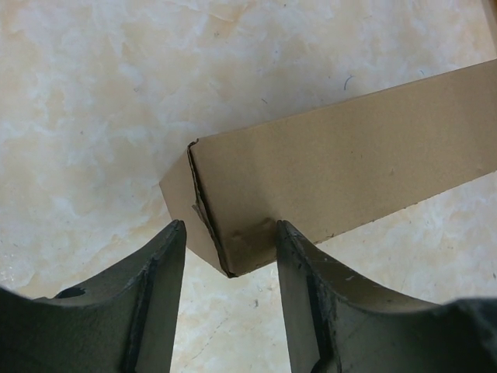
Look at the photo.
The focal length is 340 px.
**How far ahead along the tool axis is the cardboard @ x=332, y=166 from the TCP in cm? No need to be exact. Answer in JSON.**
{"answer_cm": 3}

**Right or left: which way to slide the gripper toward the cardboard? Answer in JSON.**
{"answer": "right"}

